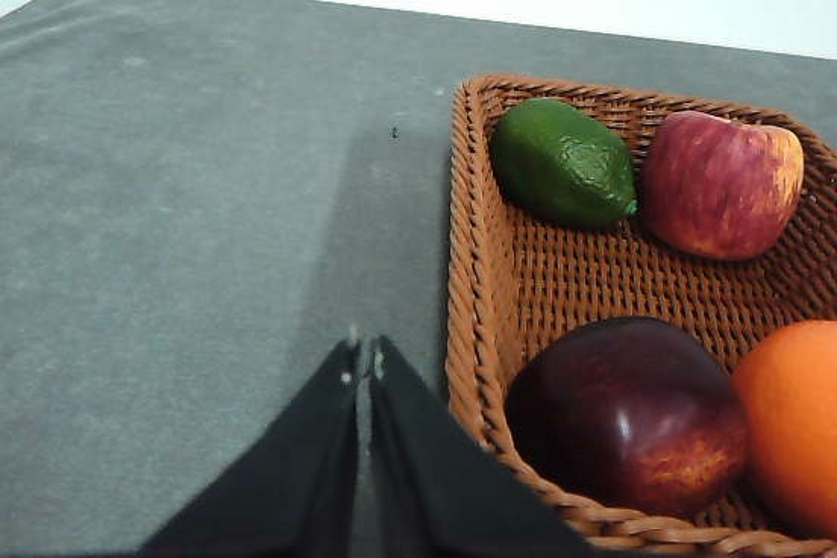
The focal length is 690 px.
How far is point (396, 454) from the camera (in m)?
0.087
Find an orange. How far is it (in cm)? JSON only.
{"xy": [795, 420], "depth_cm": 20.4}
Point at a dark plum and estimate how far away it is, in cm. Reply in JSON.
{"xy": [630, 414], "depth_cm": 19.2}
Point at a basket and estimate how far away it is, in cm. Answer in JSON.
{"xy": [482, 270], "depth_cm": 24.1}
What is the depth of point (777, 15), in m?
0.685
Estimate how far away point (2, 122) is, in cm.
43.8
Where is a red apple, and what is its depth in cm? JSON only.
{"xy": [722, 181], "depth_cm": 31.7}
